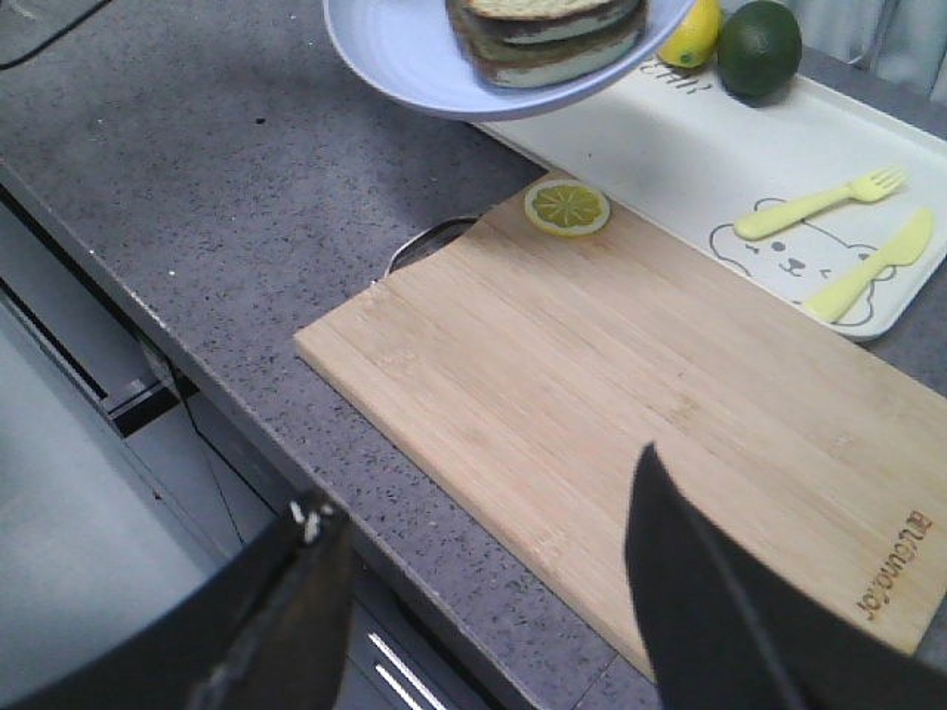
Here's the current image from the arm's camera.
Could you work out how far sideways the hand has to go to line up with the pale blue plate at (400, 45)?
a) left: 49 mm
b) right: 49 mm
=> a
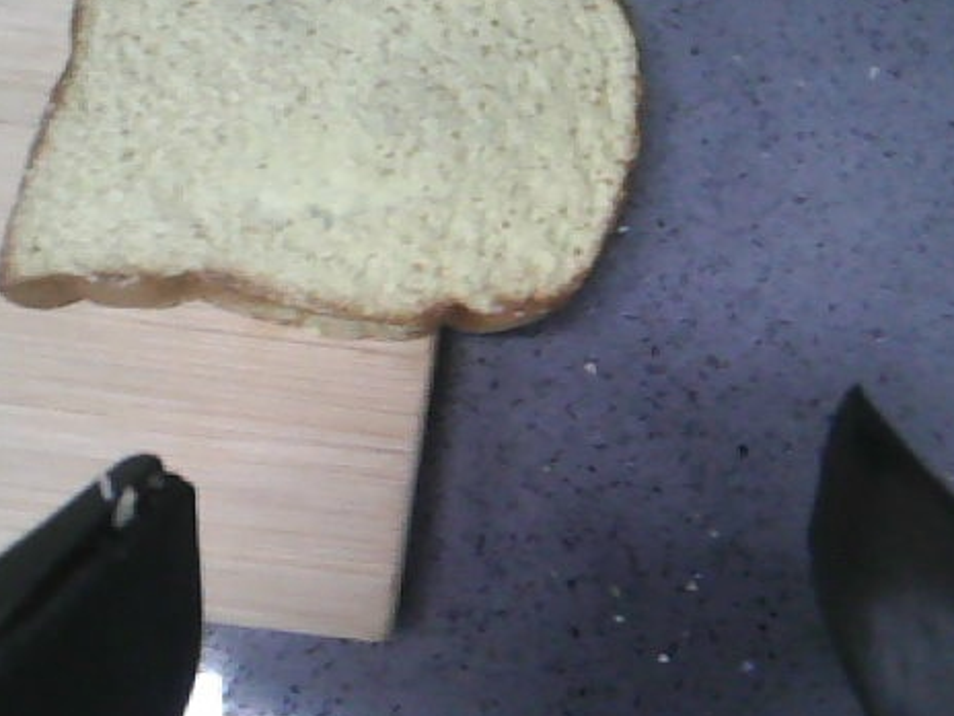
Could you work out how far sideways the hand has to go to line up with the bread?
a) left: 37 mm
b) right: 37 mm
=> a
